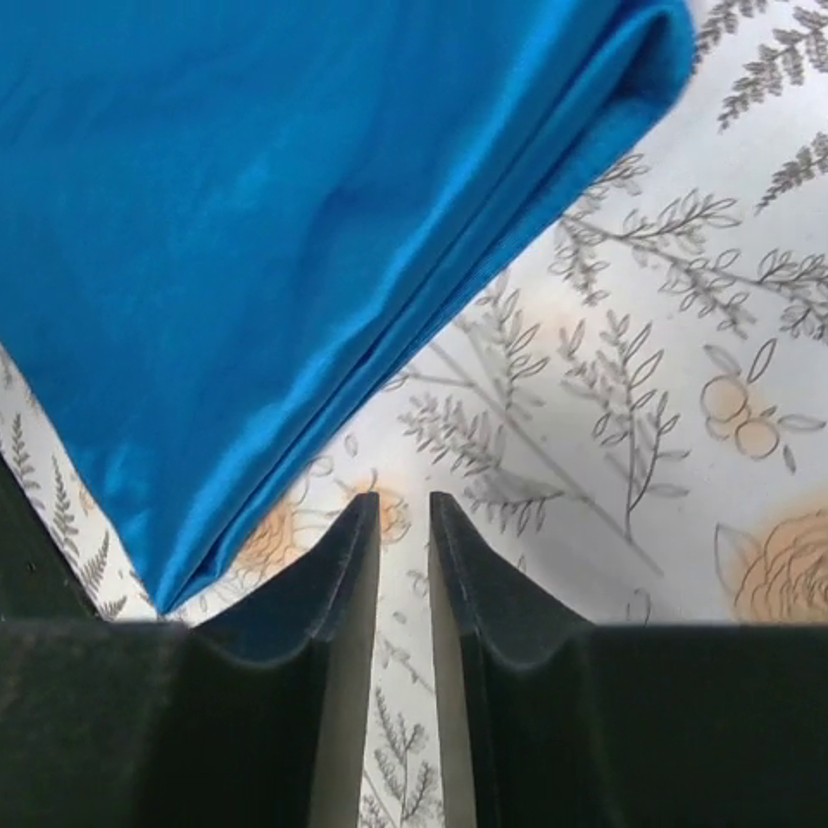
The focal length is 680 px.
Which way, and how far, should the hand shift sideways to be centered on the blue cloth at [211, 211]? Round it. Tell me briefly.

Best guess: 6 centimetres to the left.

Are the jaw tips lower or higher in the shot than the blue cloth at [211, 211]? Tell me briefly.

The jaw tips are lower in the shot.

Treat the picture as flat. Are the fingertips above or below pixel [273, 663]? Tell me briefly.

In the picture, the fingertips are above pixel [273, 663].

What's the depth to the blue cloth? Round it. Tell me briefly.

The camera is 21 centimetres from the blue cloth.

